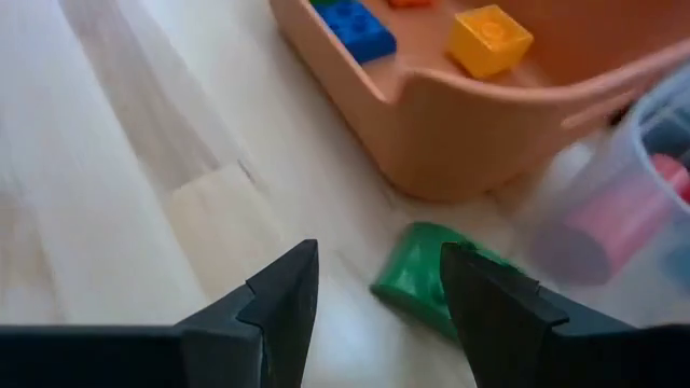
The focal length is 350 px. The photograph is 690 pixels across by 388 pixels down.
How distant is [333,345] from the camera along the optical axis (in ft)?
0.417

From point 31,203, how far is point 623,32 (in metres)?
0.274

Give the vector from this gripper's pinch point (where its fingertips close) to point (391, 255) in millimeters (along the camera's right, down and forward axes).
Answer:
(7, 6, 34)

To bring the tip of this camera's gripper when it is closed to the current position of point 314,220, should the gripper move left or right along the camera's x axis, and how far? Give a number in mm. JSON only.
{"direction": "left", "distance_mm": 25}

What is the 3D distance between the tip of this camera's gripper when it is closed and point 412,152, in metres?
0.040

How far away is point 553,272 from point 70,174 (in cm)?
21.1

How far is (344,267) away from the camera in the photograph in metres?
0.143

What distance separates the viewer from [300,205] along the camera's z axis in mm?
156

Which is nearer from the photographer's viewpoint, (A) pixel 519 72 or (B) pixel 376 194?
(B) pixel 376 194

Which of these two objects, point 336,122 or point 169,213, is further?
point 336,122

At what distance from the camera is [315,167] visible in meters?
0.168

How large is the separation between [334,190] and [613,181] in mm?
103

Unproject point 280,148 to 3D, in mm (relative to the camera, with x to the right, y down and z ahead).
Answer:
(-33, -23, 172)

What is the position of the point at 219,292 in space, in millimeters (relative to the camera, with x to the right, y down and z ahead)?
(-49, 37, 134)

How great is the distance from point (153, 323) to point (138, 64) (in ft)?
0.484

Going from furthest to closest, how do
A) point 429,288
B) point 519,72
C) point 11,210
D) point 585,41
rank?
1. point 519,72
2. point 585,41
3. point 11,210
4. point 429,288

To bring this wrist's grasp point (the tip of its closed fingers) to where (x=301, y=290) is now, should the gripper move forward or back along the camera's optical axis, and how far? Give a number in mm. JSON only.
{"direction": "back", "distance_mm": 26}

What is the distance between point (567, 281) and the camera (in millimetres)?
136

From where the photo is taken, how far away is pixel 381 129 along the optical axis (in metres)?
0.133

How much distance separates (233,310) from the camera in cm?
6.4

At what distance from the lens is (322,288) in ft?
0.451

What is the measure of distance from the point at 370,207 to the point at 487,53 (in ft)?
0.353

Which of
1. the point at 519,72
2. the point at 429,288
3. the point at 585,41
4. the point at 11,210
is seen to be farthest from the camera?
the point at 519,72

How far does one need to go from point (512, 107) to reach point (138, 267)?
142 millimetres

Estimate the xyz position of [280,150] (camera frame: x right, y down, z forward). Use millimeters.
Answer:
(-33, -22, 172)

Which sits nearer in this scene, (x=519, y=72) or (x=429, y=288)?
(x=429, y=288)

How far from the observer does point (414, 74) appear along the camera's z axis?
93 mm
